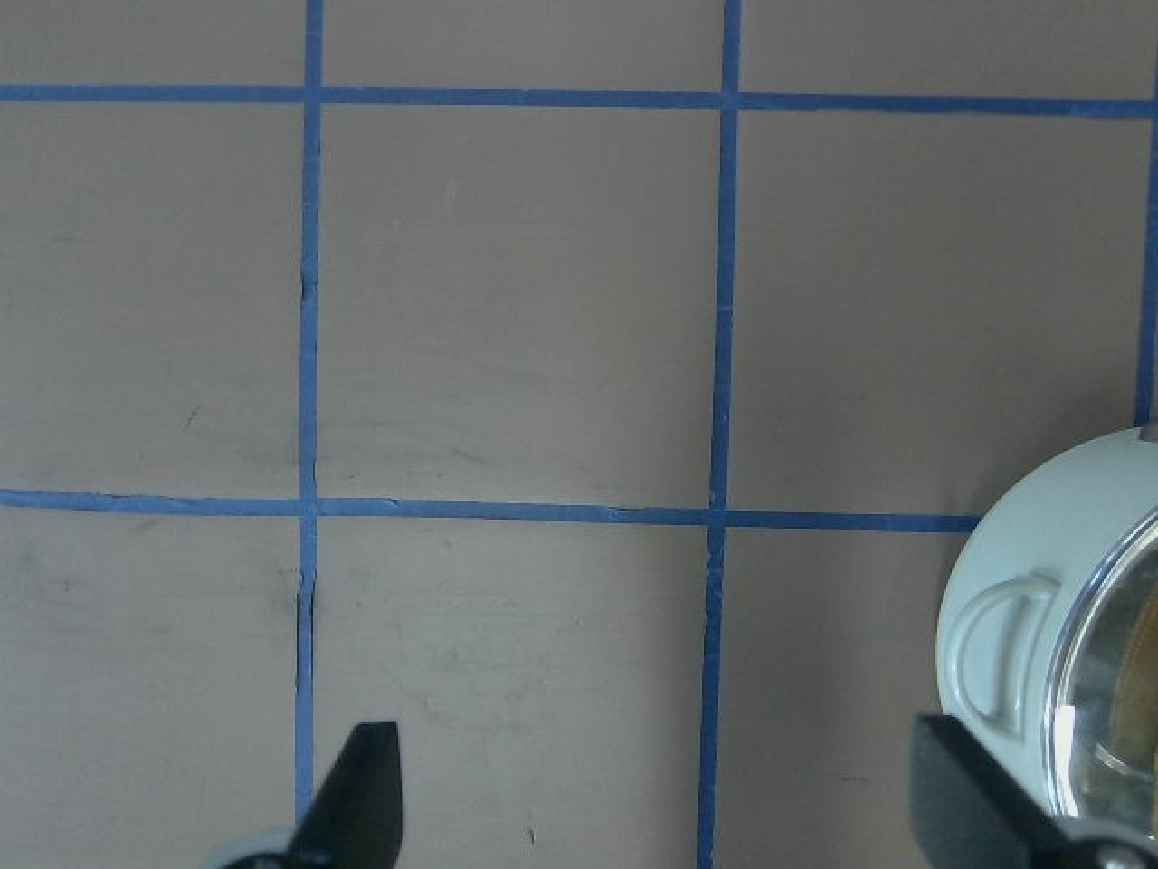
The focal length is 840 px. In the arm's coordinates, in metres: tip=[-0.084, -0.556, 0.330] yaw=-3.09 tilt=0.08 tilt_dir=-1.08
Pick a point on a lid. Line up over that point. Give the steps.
Lid: at (1104, 687)
Going straight down, the gripper lands at: (626, 519)
Offset right in the picture ≈ 0.209 m
Offset up in the picture ≈ -0.062 m
Picture right, in the arm's axes = (cos(yaw), sin(yaw)) = (cos(-3.09), sin(-3.09)) = (-0.999, -0.052)
Picture up, in the arm's axes = (-sin(yaw), cos(yaw)) = (0.052, -0.999)
Move = offset right × picture right + offset up × picture up = 0.209 × (-0.999, -0.052) + (-0.062) × (0.052, -0.999) = (-0.212, 0.051) m
Target = tip + move = (-0.084, -0.556) + (-0.212, 0.051) = (-0.296, -0.505) m
Distance to move = √((-0.212)² + 0.051²) = 0.218 m
Lined up before moving (within 0.02 m)? 0.218 ≥ 0.02, so no
